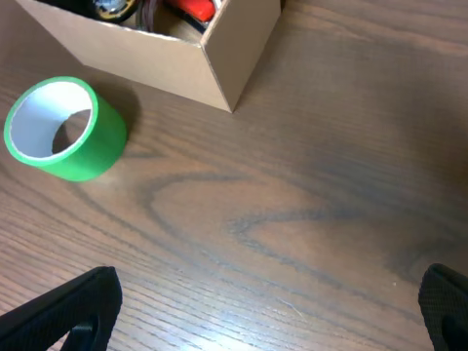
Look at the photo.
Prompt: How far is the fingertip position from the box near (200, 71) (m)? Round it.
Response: 0.21m.

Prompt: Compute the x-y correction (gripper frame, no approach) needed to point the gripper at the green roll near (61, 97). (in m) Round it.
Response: Left by 0.20m, up by 0.01m.

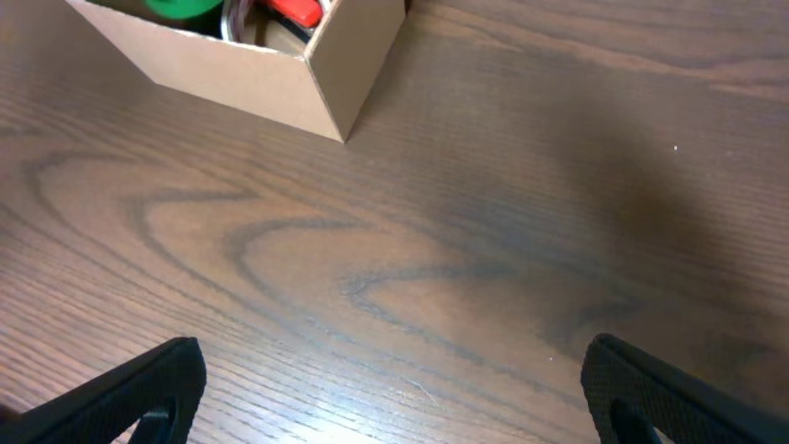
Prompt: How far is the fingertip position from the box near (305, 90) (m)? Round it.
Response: 0.21m.

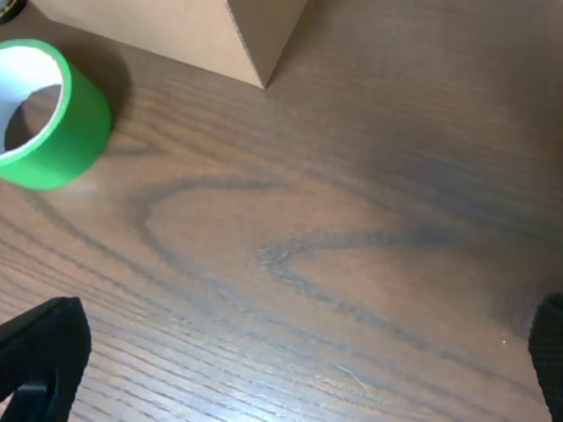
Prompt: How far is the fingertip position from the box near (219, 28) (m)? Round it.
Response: 0.20m.

